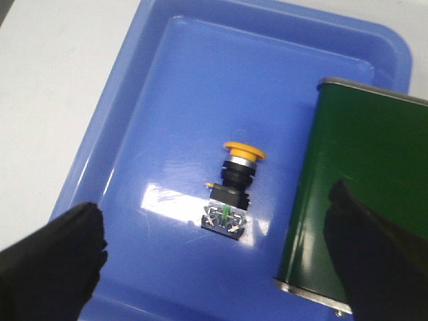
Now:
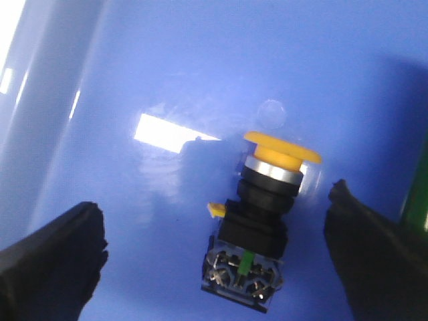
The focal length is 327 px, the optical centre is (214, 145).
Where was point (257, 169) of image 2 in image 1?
[231, 160]
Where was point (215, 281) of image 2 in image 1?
[209, 222]
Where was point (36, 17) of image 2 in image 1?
[113, 87]
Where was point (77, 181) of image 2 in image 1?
[127, 177]
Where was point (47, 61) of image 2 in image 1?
[116, 109]
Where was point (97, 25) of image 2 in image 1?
[142, 91]
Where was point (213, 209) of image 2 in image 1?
[207, 183]
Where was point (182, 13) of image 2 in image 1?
[189, 84]
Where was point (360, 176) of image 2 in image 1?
[293, 170]
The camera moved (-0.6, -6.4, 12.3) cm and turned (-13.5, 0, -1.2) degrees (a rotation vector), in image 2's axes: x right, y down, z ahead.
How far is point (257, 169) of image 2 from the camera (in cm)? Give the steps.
Match in image 1: (231, 160)
Lens distortion: small
Without the rotation = (231, 160) rotated by (13.5, 0, 1.2) degrees = (232, 83)
Parallax in y = 83 − 169 = -86 px
Pixels from centre = 83 − 145 = -62 px
Depth = (focal length × move down − pixels from centre × move ahead) ÷ parallax = (327 × (-6.4) − (-62) × 12.3) ÷ (-86) = (-2092.8 − (-762.6)) ÷ (-86) = -1330.2 ÷ (-86) = 15.5 cm
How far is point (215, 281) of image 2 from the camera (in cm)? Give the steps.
Match in image 1: (209, 222)
Lens distortion: small
Without the rotation = (209, 222) rotated by (13.5, 0, 1.2) degrees = (208, 143)
Parallax in y = 143 − 281 = -138 px
Pixels from centre = 143 − 145 = -2 px
Depth = (focal length × move down − pixels from centre × move ahead) ÷ parallax = (327 × (-6.4) − (-2) × 12.3) ÷ (-138) = (-2092.8 − (-24.6)) ÷ (-138) = -2068.2 ÷ (-138) = 15.0 cm
